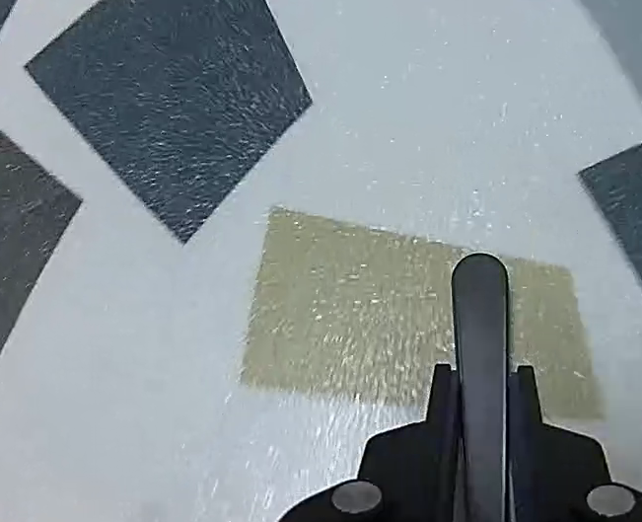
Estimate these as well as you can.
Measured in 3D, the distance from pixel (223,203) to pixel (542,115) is 3.8 in.
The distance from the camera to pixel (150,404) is 5.9 in.
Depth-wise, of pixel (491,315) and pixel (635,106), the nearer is pixel (491,315).
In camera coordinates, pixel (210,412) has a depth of 5.8 in.
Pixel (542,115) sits 6.5 in from the camera.
